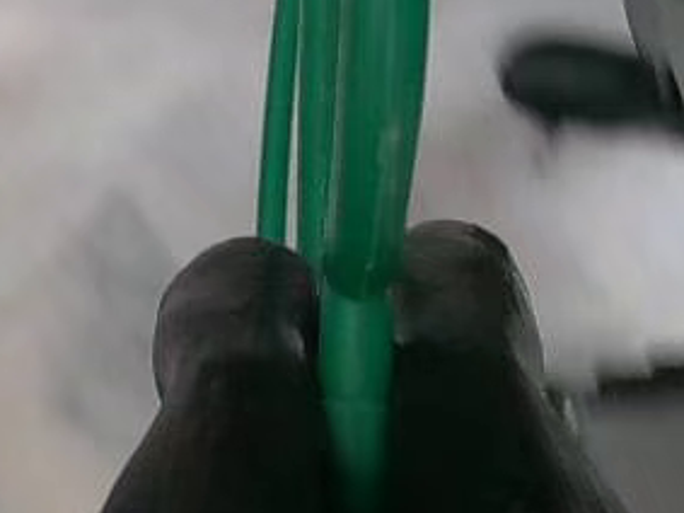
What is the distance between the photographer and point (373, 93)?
0.067m

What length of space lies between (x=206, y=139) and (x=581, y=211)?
277 mm

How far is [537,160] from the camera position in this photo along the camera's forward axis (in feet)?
2.324

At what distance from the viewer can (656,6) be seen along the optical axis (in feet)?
1.447

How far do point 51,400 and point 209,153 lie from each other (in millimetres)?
220

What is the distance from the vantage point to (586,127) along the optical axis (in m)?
0.714

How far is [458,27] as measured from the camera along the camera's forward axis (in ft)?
2.352

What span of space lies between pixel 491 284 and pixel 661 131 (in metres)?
0.679

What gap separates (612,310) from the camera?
70.4 cm

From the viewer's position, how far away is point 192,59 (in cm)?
72.3

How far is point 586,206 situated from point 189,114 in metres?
0.296

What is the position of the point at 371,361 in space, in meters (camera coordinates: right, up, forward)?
(0.002, -0.008, 0.070)

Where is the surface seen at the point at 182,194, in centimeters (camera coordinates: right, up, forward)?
(-12.0, 4.6, 71.8)

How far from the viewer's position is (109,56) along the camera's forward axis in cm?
72.4

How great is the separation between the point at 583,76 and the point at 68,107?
377 mm

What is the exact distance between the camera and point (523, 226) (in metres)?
0.704

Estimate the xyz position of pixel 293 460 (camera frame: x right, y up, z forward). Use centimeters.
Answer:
(-0.3, -1.3, 6.2)

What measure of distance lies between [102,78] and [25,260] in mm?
150

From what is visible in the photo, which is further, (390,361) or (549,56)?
(549,56)
